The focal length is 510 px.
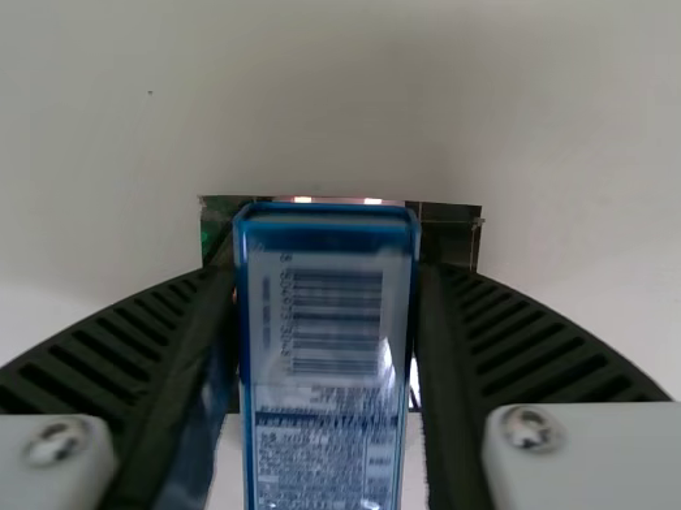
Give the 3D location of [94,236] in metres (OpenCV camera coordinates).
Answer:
(-0.060, -0.005, 0.127)

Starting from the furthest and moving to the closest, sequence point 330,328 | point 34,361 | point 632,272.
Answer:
1. point 632,272
2. point 330,328
3. point 34,361

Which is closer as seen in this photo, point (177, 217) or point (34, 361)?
point (34, 361)

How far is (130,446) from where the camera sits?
0.231ft

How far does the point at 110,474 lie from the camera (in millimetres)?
65

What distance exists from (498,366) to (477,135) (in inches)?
2.34

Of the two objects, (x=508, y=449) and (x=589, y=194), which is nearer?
(x=508, y=449)

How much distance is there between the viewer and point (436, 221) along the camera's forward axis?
127 mm

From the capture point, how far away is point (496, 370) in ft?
0.280

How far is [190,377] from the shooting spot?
85 mm

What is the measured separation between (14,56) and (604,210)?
5.73 inches

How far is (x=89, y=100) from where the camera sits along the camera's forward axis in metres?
0.117

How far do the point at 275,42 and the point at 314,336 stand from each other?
0.219ft

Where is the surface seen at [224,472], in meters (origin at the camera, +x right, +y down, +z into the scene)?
(-0.033, 0.062, 0.148)

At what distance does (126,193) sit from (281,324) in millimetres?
51

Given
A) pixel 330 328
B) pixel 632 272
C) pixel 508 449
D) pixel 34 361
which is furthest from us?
pixel 632 272

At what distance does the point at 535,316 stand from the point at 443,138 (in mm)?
48

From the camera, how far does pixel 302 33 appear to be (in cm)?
11.4

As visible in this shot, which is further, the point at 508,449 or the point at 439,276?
the point at 439,276

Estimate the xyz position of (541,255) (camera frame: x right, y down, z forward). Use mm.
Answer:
(53, 0, 131)

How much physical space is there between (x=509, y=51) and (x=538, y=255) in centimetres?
5.2

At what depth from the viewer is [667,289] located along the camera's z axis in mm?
135

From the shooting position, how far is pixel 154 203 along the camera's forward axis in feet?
0.409
